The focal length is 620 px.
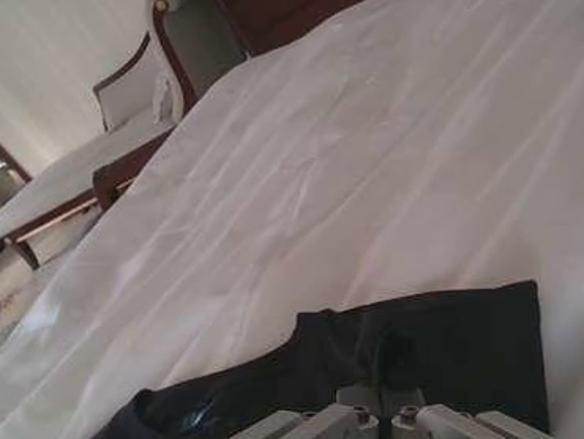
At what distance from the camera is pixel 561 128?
484 millimetres

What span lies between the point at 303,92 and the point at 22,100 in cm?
361.8

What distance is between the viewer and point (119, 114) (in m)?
3.868

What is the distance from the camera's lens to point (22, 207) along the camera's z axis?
364.8 cm

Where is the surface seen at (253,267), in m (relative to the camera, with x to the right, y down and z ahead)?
(-0.037, 0.048, 0.606)

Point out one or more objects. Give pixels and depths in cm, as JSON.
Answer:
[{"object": "black sleeve cloth", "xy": [456, 337], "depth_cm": 36.5}]

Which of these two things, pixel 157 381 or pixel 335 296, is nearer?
pixel 335 296

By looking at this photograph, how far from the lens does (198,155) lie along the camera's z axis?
111.5cm

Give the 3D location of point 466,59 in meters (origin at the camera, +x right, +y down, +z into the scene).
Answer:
(0.207, -0.189, 0.725)

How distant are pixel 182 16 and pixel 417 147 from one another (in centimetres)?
256.3

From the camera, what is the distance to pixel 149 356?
59.3 cm

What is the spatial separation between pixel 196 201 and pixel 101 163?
8.450 ft

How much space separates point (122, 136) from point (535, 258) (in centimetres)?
335.9

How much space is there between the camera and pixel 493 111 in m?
0.579

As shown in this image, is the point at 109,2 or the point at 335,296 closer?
the point at 335,296

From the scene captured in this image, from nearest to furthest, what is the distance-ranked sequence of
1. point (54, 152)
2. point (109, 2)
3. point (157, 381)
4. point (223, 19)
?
point (157, 381) < point (223, 19) < point (109, 2) < point (54, 152)

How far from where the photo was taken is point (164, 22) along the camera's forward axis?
2.849m

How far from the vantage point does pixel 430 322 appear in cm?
38.6
